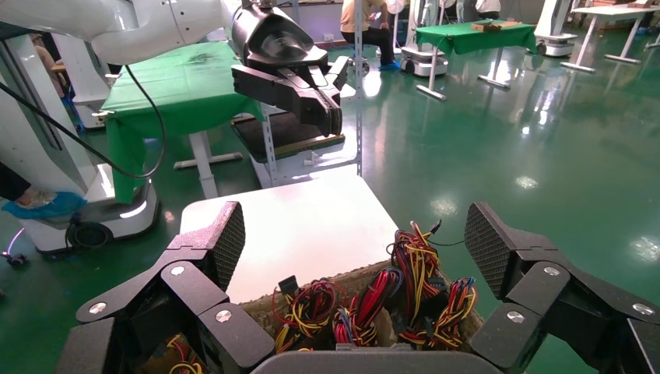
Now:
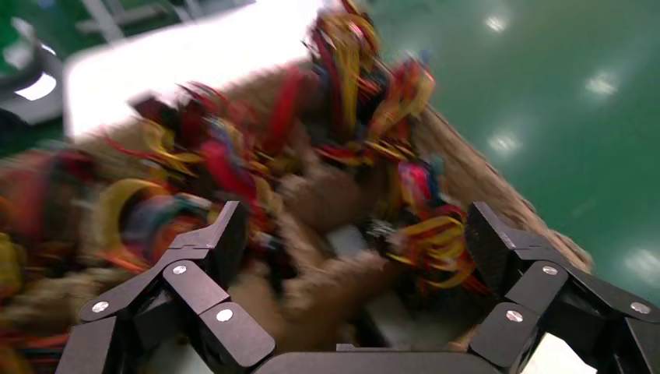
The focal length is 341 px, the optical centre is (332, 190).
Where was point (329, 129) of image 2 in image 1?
[404, 312]
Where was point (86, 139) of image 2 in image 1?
[250, 300]
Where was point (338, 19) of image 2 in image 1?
[415, 242]
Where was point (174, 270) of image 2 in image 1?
on the gripper
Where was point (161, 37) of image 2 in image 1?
[253, 193]
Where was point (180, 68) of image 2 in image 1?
[266, 221]
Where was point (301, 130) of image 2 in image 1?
[384, 310]
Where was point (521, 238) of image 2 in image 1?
on the gripper
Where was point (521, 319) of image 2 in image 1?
on the gripper
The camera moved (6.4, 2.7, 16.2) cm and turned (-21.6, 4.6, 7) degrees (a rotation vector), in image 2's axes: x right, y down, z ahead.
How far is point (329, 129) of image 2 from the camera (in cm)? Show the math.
Match in image 1: (404, 312)
Lens distortion: small
Corrected for the turn = (404, 312) rotated by (21.6, -4.6, -7) degrees = (378, 171)
Shift in x = 378 - 329 = 49 px
Pixels from centre = 378 - 332 = 46 px
Depth = (focal length * move right - pixels from centre * move ahead) / shift = (341 * 6.4 - 46 * 16.2) / 49 = (2182.4 - 745.2) / 49 = 1437.2 / 49 = 29.3 cm
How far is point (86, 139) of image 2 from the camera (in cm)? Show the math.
Match in image 1: (250, 300)
Lens distortion: small
Corrected for the turn = (250, 300) rotated by (21.6, -4.6, -7) degrees = (231, 179)
Shift in x = 231 - 86 = 145 px
Pixels from centre = 231 - 332 = -101 px
Depth = (focal length * move right - pixels from centre * move ahead) / shift = (341 * 6.4 - (-101) * 16.2) / 145 = (2182.4 - (-1636.2)) / 145 = 3818.6 / 145 = 26.3 cm
